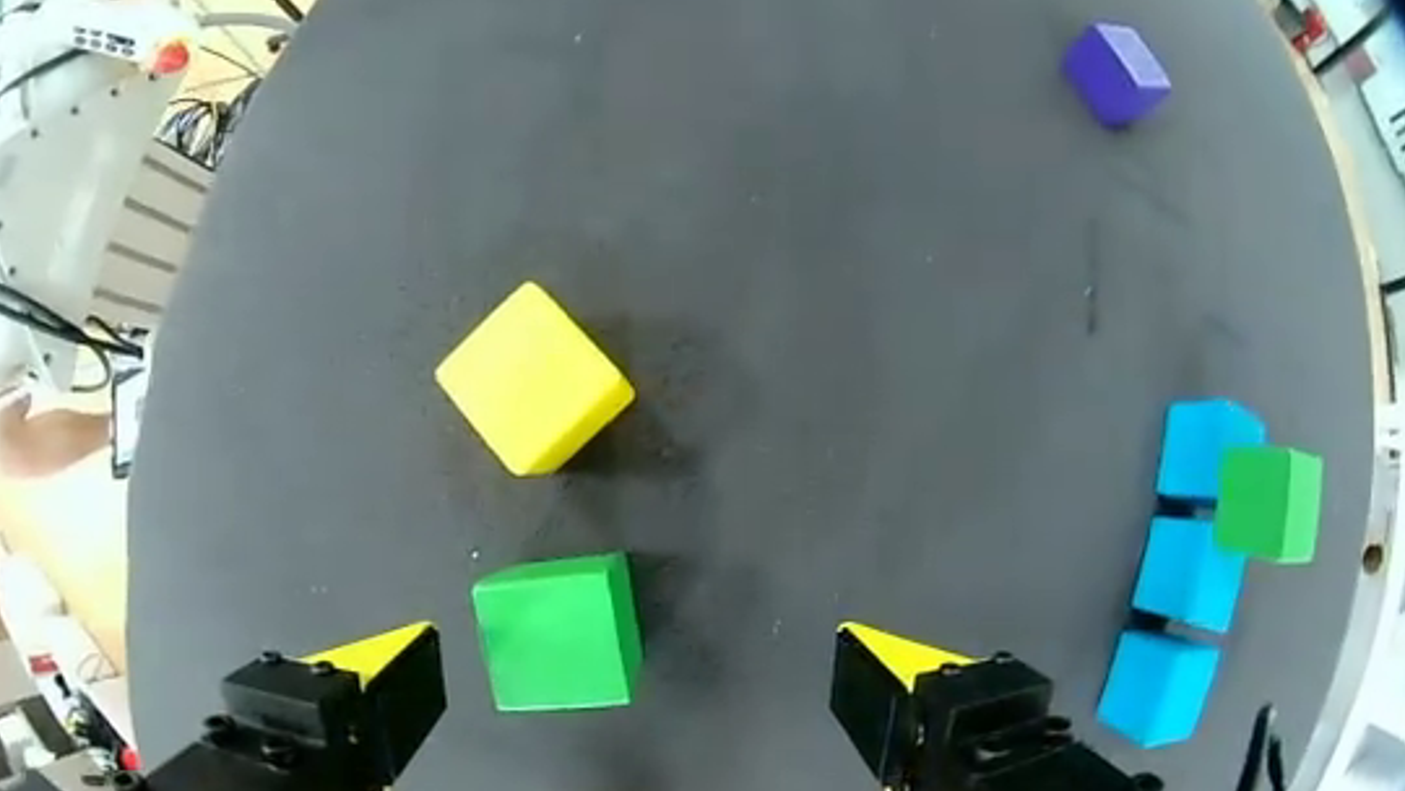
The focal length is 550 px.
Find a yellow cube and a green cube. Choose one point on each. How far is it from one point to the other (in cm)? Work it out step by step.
Yellow cube: at (526, 378), depth ≈ 10.7 cm
Green cube: at (555, 620), depth ≈ 10.4 cm
Difference across the image ≈ 4.8 cm
Depth difference = 10.7 - 10.4 = 0.3 cm
Distance = √(difference across the image² + depth difference²) = √(4.8² + 0.3²) = 4.8 cm
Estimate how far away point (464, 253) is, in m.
0.14
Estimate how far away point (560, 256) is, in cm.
14.0
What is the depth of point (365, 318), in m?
0.14
